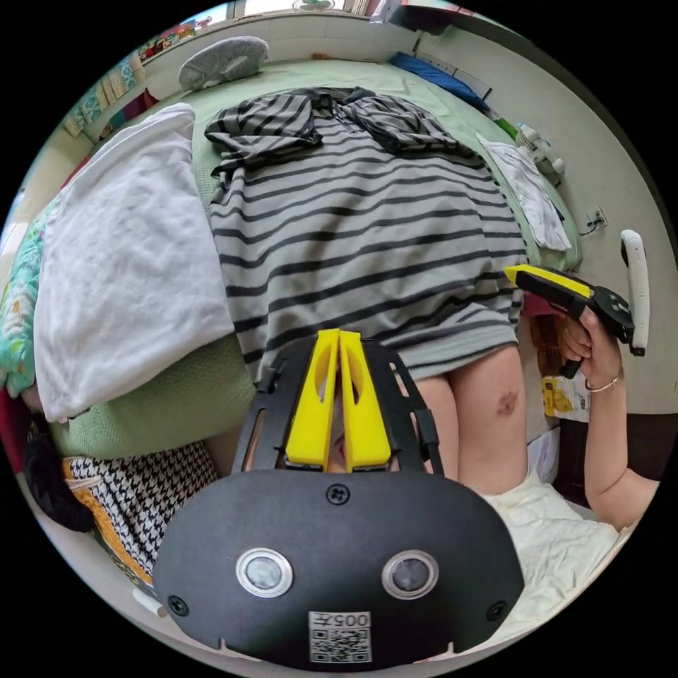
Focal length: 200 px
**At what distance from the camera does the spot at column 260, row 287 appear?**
roughly 10 in

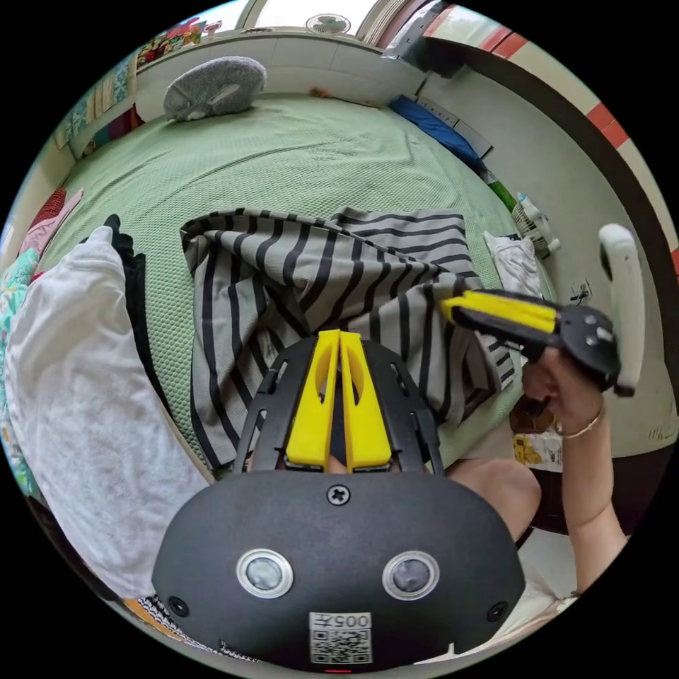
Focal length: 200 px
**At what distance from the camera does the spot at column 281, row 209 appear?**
roughly 12 in

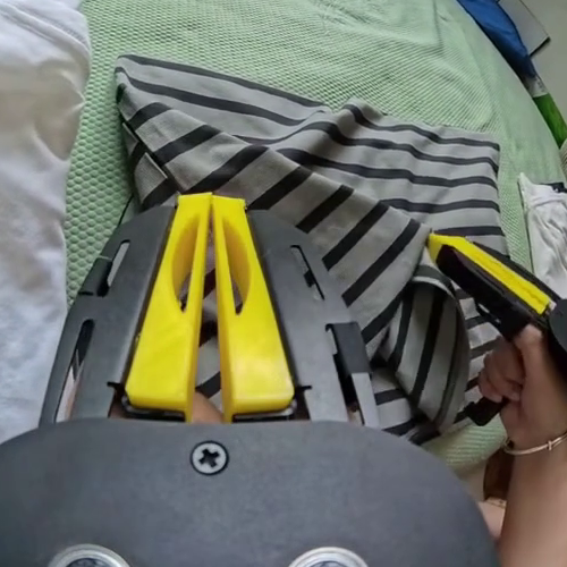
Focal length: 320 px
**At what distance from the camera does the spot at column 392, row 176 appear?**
roughly 16 in

